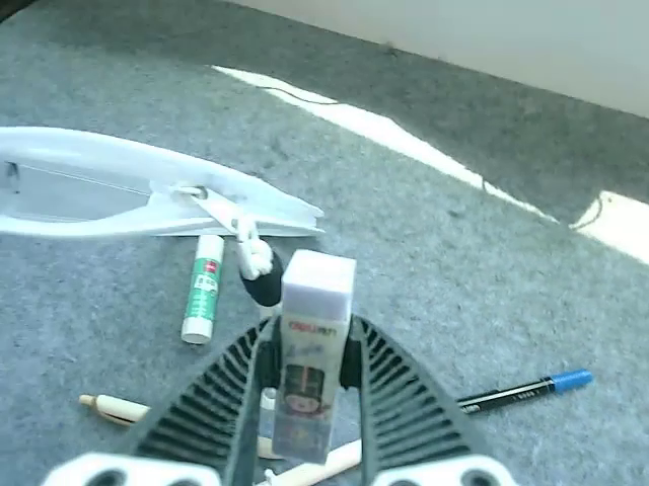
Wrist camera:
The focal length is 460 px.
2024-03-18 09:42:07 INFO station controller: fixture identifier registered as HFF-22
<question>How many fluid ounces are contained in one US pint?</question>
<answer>16 US fluid ounces</answer>
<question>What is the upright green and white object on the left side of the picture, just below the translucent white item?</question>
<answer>A glue stick</answer>
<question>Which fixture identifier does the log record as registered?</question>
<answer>HFF-22</answer>
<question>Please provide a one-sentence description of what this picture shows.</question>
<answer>A gripper with dark ribbed fingers holds a small rectangular block in a printed sleeve above a grey surface on which several stationery items lie.</answer>
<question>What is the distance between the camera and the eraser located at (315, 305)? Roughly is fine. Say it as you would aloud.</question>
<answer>Eleven centimetres</answer>
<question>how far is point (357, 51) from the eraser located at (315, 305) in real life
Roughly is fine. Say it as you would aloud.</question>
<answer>Forty-three centimetres</answer>
